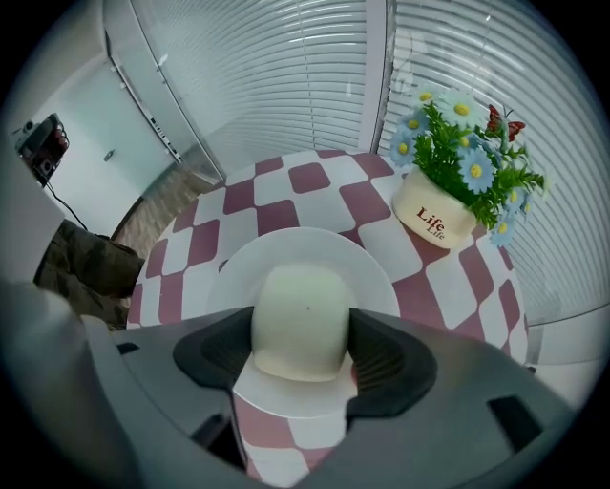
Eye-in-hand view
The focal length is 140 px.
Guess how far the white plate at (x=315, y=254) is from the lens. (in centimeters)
10.4cm.
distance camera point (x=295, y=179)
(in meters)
0.251m.
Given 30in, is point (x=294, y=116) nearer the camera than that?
Yes.
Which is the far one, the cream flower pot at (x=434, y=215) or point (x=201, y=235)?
Point (x=201, y=235).
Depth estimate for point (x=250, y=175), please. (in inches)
10.8in.
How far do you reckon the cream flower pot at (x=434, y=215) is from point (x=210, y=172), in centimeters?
178.7cm.
